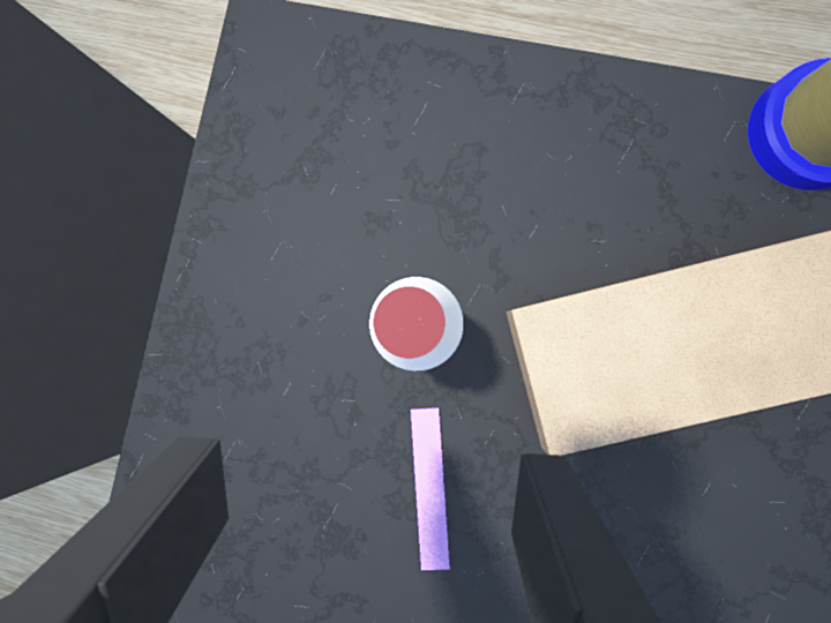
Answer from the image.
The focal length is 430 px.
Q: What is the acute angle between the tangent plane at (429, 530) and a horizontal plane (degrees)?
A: 0
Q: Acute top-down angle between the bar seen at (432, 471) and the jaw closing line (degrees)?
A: 84
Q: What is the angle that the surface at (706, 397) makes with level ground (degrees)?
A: 0
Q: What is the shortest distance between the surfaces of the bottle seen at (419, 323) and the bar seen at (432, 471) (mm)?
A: 39
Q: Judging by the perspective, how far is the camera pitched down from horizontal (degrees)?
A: 86
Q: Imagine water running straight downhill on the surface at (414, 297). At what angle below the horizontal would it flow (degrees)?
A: 0
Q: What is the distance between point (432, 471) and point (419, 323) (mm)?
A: 187
